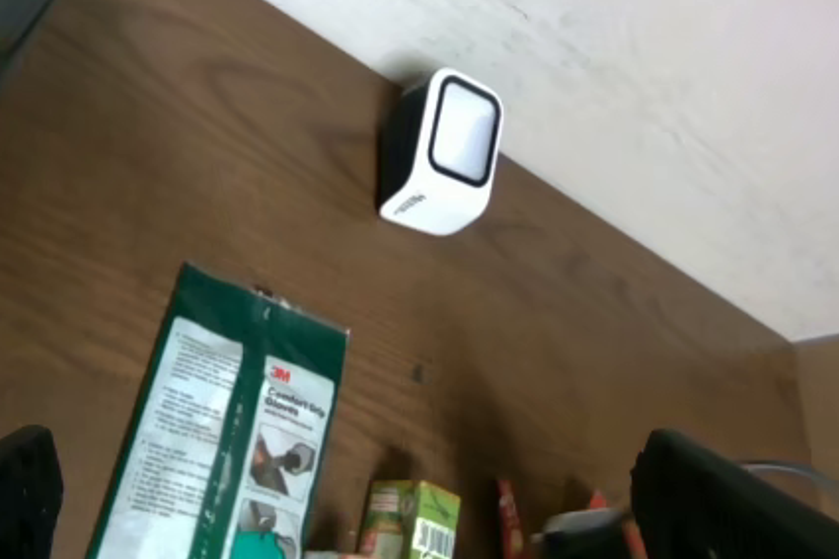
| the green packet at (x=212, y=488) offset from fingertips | Left: 7.9 cm, down: 23.7 cm and forward: 21.1 cm |
